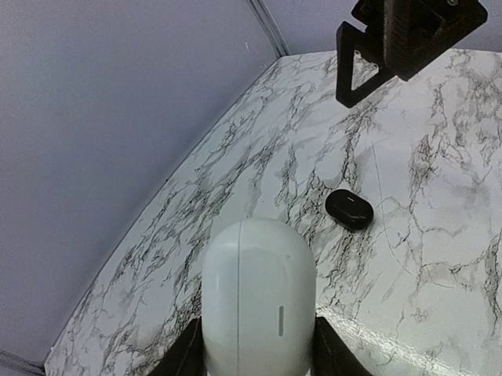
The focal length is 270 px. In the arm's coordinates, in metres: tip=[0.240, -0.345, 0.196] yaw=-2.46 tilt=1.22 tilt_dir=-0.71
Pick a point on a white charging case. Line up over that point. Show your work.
White charging case: pixel (259, 269)
Where the gripper would land: (258, 330)
Offset right in the image ≈ 0.014 m
Offset up in the image ≈ 0.013 m
Image right, in the arm's axes = (cos(yaw), sin(yaw)) = (cos(-2.46), sin(-2.46)) = (-0.777, -0.630)
Image up, in the arm's axes = (-sin(yaw), cos(yaw)) = (0.630, -0.777)
Move = offset right * image right + offset up * image up = 0.014 * (-0.777, -0.630) + 0.013 * (0.630, -0.777) = (-0.003, -0.019) m
Goal = tip + move = (0.240, -0.345) + (-0.003, -0.019) = (0.237, -0.364) m
Distance to move = sqrt((-0.003)^2 + (-0.019)^2) = 0.019 m
Lined up before moving (within 0.02 m)? 0.019 < 0.02, so yes
